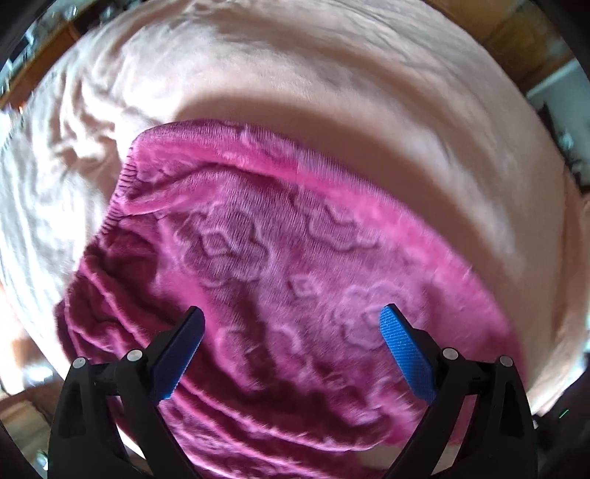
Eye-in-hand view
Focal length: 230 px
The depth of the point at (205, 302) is 17.7 centimetres.
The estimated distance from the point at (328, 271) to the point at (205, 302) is 11.0 centimetres.
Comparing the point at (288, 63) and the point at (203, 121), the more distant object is the point at (288, 63).
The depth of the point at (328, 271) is 19.7 centimetres.
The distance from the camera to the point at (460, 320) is 20.8 centimetres.
